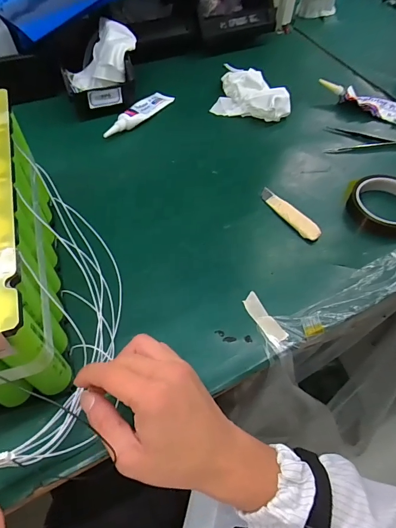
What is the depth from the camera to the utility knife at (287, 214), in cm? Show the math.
Edge pixels: (264, 188), (318, 239)
Physical size across the view ≈ 9.5 cm
Size in the image = √((318 − 264)² + (239 − 188)²) = 74 px
Focal length ≈ 360 px
Depth = focal length × physical size ÷ size in the image = 360 × 9.5 ÷ 74 = 46.2 cm
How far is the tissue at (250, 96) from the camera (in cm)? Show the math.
Edge pixels: (217, 99), (290, 113)
Physical size across the view ≈ 11.9 cm
Size in the image = √((290 − 217)² + (113 − 99)²) = 74 px
Depth = focal length × physical size ÷ size in the image = 360 × 11.9 ÷ 74 = 57.9 cm
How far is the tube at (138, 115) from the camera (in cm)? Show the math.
Edge pixels: (103, 137), (166, 95)
Physical size across the view ≈ 11.8 cm
Size in the image = √((166 − 103)² + (137 − 95)²) = 76 px
Depth = focal length × physical size ÷ size in the image = 360 × 11.8 ÷ 76 = 55.9 cm
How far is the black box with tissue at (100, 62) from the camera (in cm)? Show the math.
Edge pixels: (101, 17), (101, 116)
Physical size across the view ≈ 15.7 cm
Size in the image = 116 − 17 = 99 px
Depth = focal length × physical size ÷ size in the image = 360 × 15.7 ÷ 99 = 57.1 cm
